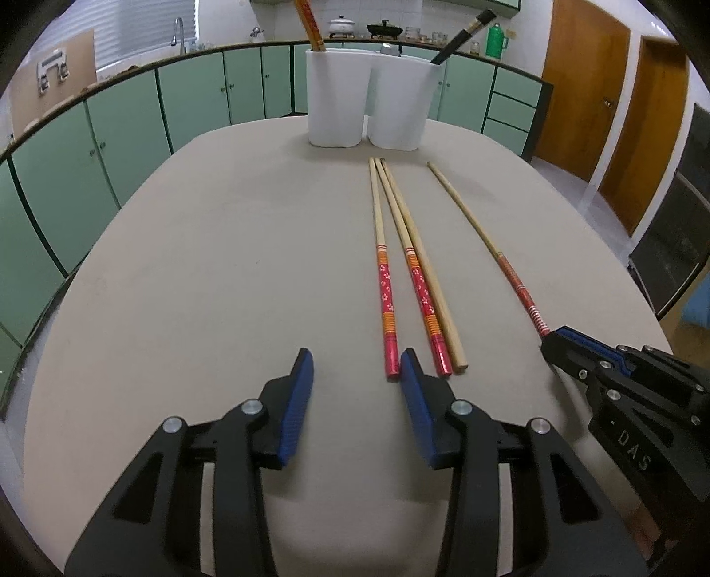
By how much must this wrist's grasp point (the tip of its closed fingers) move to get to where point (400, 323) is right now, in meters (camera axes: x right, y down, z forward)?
(0.023, -0.018, 0.009)

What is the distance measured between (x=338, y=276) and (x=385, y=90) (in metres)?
0.229

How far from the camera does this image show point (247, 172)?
247 millimetres

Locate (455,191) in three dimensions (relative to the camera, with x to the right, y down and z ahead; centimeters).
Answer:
(9.2, -9.4, 23.2)

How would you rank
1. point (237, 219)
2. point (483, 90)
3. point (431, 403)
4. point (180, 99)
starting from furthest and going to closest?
point (483, 90) → point (180, 99) → point (237, 219) → point (431, 403)

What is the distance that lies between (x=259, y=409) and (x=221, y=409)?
4.5cm

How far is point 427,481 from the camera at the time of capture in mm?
89

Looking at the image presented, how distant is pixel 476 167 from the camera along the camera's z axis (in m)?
0.290

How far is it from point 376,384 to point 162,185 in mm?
311

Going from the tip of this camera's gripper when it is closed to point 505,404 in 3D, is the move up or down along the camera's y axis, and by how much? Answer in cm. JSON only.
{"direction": "down", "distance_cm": 2.1}

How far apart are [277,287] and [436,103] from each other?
2.195 meters

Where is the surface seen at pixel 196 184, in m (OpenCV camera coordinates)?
(-0.169, -0.112, 0.235)

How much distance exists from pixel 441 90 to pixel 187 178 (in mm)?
2089

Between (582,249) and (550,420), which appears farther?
(582,249)

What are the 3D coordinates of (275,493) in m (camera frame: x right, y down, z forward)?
(-0.032, 0.080, 0.083)

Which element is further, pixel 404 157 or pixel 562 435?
pixel 404 157

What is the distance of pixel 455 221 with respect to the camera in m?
0.205

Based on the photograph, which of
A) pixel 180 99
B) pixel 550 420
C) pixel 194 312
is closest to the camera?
pixel 550 420

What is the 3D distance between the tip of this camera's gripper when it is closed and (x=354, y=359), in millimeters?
6

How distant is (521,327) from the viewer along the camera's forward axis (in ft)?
0.461

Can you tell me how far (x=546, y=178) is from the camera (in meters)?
1.661

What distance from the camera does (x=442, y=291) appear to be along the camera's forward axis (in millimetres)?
156

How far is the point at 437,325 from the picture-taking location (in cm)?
13.6

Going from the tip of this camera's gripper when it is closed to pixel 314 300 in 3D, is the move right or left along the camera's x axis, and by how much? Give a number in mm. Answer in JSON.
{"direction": "left", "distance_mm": 22}

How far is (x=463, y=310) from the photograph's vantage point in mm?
147

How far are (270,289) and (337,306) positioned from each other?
40mm
